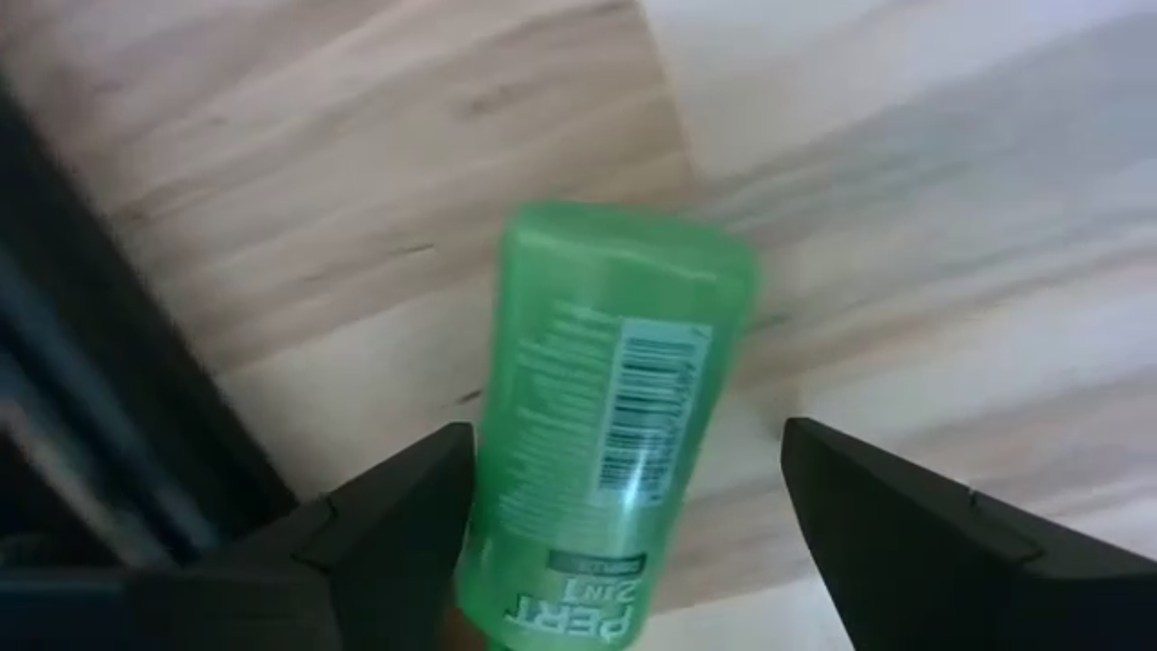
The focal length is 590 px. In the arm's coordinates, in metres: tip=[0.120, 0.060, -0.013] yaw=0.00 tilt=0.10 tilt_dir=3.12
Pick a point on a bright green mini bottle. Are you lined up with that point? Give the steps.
Bright green mini bottle: pixel (606, 425)
Going straight down, the gripper lands at: (636, 433)
Offset right in the image ≈ -0.005 m
Offset up in the image ≈ 0.012 m
Image right, in the arm's axes = (cos(yaw), sin(yaw)) = (cos(0.00), sin(0.00)) = (1.000, 0.000)
Image up, in the arm's axes = (-sin(yaw), cos(yaw)) = (0.000, 1.000)
Move = offset right × image right + offset up × image up = -0.005 × (1.000, 0.000) + 0.012 × (0.000, 1.000) = (-0.005, 0.012) m
New position = tip + move = (0.120, 0.060) + (-0.005, 0.012) = (0.115, 0.072) m
Length of the move = √((-0.005)² + 0.012²) = 0.013 m
Lined up (within 0.02 m)? 0.013 < 0.02, so yes
